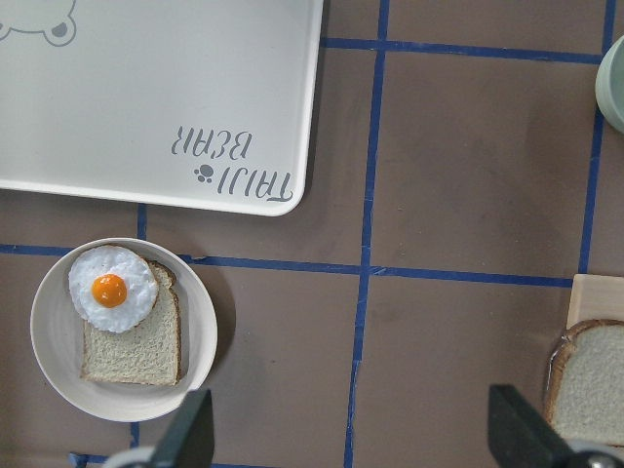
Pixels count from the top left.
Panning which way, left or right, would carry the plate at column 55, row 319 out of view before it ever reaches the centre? right
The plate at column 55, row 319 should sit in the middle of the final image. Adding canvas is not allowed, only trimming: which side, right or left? right
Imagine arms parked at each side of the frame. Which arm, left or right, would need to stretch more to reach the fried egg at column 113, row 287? right
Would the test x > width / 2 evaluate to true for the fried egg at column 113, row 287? no
